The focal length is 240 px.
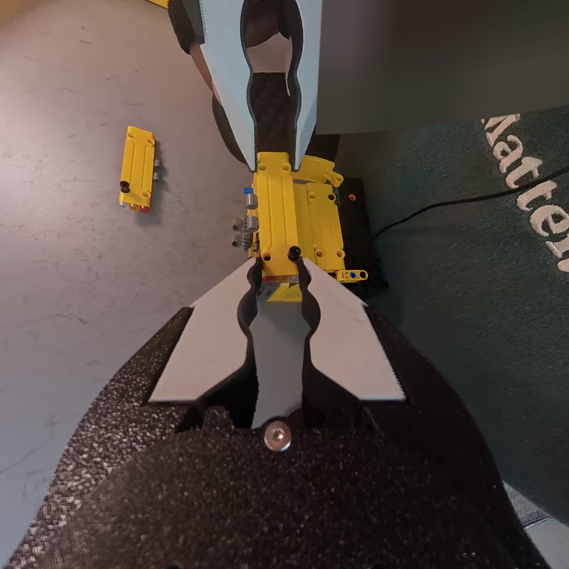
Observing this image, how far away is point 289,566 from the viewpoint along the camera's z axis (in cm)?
3.7

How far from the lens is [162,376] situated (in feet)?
0.23

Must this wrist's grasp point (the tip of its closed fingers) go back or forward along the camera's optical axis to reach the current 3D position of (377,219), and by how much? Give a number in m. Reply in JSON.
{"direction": "forward", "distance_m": 0.046}

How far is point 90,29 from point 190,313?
1.277 feet

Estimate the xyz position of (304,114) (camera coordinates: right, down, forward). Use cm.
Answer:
(1.2, -10.2, 14.4)

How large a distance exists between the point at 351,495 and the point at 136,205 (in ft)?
0.82

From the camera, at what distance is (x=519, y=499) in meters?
0.88

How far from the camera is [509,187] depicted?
120 millimetres

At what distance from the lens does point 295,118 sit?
0.14m

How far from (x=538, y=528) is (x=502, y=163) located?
1508 millimetres

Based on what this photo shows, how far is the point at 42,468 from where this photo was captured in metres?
0.16

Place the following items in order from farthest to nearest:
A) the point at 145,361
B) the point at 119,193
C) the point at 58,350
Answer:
1. the point at 119,193
2. the point at 58,350
3. the point at 145,361

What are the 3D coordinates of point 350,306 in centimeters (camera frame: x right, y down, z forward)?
(2.7, 0.9, 9.6)

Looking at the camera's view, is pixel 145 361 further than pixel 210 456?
Yes

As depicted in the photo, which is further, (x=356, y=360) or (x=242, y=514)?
(x=356, y=360)

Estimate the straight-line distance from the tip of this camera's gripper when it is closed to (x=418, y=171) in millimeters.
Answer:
110

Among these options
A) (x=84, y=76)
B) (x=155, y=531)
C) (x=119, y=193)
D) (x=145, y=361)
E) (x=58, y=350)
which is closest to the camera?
(x=155, y=531)

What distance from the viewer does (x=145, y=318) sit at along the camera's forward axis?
0.669 ft

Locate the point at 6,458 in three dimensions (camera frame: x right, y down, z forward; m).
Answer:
(-0.185, 0.116, 0.159)

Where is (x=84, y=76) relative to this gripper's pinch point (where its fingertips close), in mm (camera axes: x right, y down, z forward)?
(-210, -203, 97)

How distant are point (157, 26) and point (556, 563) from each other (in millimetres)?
1844

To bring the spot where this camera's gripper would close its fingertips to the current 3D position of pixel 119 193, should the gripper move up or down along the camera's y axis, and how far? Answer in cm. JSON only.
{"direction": "up", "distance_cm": 7.2}

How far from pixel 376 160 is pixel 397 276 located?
0.10 meters

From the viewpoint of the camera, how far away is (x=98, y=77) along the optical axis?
0.25m

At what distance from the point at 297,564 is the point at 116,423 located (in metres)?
0.05

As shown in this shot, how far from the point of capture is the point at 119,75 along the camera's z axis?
26.1cm

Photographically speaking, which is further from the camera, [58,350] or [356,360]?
[58,350]
